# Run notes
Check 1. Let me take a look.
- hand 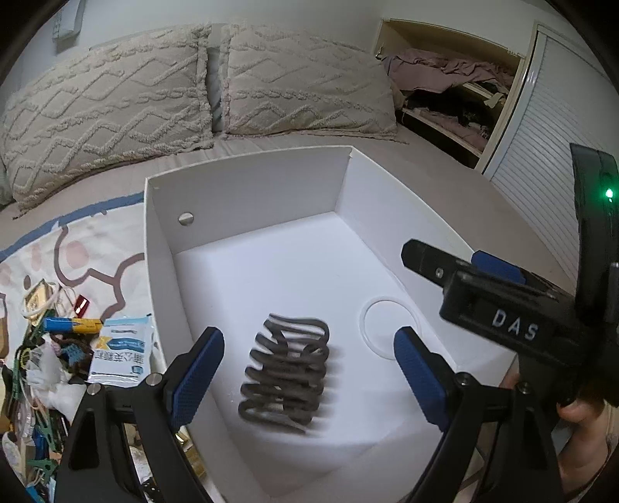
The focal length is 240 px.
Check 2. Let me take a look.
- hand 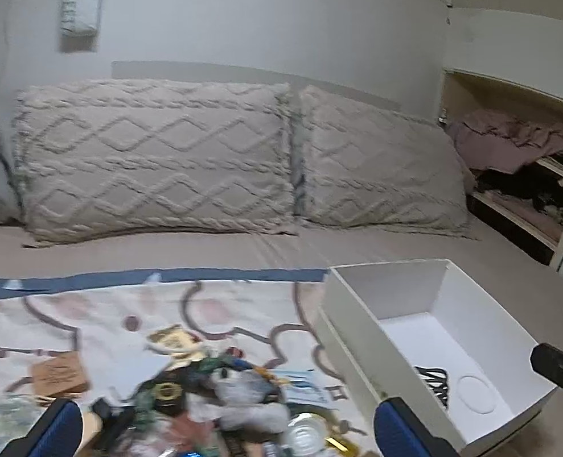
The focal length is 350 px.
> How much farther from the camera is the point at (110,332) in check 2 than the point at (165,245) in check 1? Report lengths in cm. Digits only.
20.1
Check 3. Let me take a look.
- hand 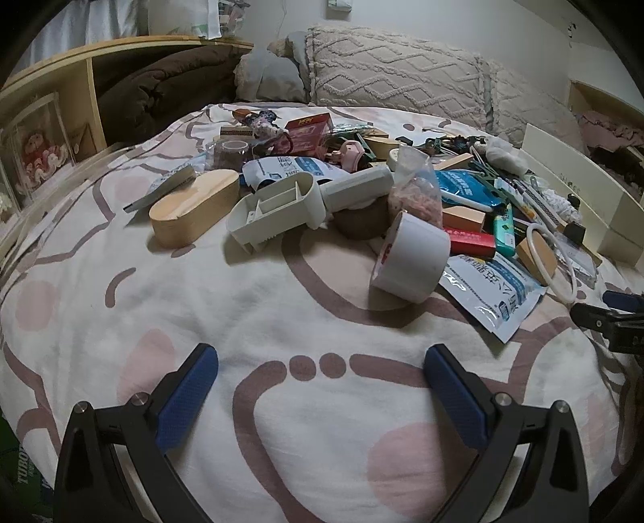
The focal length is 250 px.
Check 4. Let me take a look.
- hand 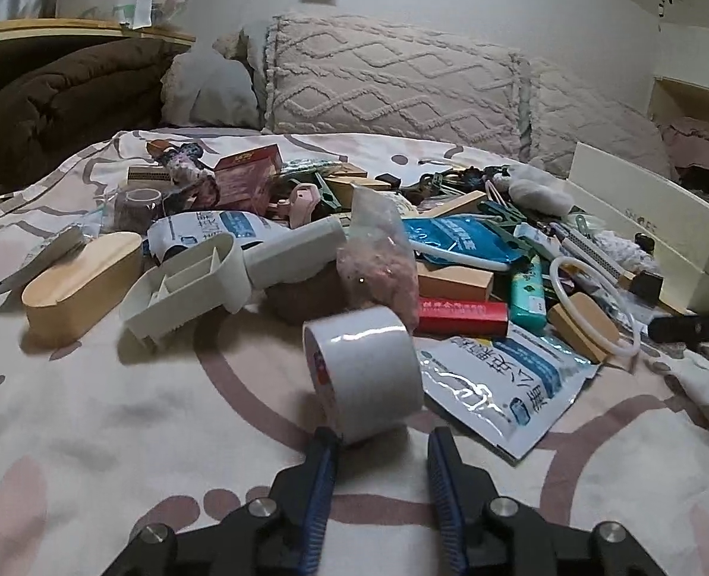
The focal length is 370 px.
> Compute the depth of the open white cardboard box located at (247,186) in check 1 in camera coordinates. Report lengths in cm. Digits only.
26.4
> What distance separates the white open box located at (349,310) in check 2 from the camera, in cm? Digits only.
44.2
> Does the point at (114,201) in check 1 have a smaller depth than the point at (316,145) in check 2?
yes
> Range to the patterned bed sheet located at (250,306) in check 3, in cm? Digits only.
11.9
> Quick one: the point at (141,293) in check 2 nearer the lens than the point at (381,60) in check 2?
yes
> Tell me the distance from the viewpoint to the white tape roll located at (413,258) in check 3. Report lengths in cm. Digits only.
10.7
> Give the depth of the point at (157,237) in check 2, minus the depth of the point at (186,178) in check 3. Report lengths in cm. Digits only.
60.1
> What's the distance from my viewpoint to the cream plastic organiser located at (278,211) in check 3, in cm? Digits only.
13.1
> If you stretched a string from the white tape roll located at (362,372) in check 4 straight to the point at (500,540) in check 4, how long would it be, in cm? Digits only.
5.5
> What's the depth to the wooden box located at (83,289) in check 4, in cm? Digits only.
14.1
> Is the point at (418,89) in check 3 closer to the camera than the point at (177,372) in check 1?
no
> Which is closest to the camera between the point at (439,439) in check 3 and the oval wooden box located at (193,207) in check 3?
point at (439,439) in check 3
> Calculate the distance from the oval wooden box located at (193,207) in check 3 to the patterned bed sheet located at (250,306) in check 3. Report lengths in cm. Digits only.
8.2
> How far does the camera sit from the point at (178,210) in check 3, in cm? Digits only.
14.2
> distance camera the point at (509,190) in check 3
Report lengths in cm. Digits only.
18.3
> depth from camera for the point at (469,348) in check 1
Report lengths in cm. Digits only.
21.6
